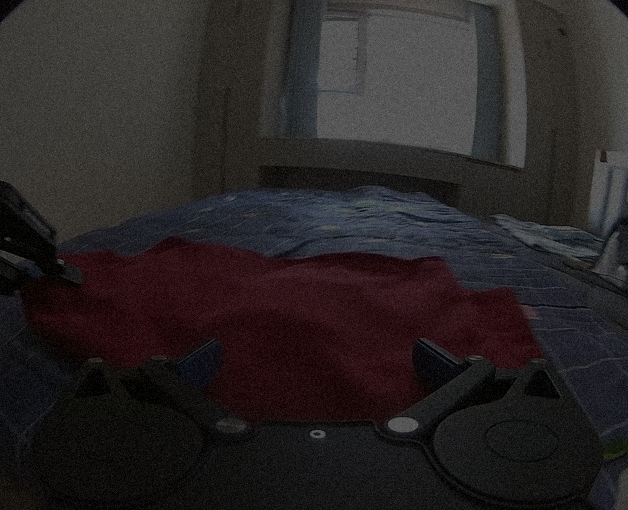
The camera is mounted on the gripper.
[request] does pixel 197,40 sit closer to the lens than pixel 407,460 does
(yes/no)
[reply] no
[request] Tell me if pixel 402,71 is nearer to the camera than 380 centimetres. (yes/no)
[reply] yes
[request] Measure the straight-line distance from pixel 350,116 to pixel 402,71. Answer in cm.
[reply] 66 centimetres
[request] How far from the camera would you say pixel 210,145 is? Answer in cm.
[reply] 190 centimetres
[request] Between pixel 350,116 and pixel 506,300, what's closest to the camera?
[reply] pixel 506,300
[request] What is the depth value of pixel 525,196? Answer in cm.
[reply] 165 centimetres
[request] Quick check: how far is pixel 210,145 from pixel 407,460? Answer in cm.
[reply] 224 centimetres
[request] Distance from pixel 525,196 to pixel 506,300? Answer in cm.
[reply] 198 centimetres
